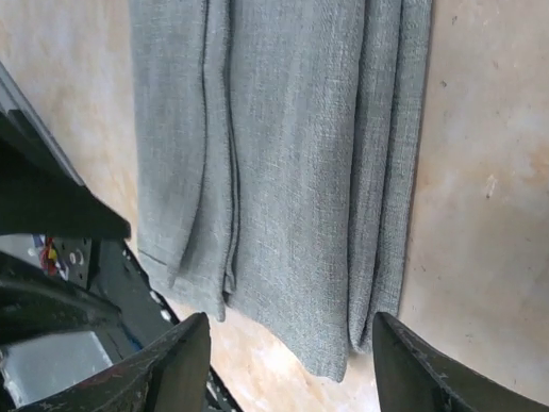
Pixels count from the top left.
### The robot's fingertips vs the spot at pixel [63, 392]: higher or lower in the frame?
Higher.

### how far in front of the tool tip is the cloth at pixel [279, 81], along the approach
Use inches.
Approx. 3.8 in.

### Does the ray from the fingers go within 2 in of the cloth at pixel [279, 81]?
Yes.

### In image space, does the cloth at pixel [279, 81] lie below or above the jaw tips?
Above.

